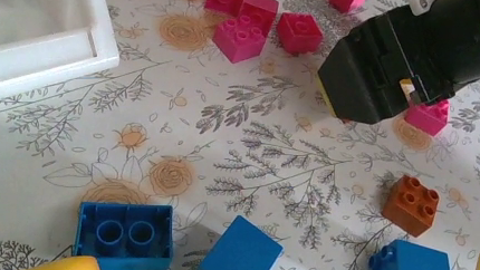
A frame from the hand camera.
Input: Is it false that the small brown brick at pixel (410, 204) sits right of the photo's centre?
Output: No
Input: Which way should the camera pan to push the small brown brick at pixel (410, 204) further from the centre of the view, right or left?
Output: Left
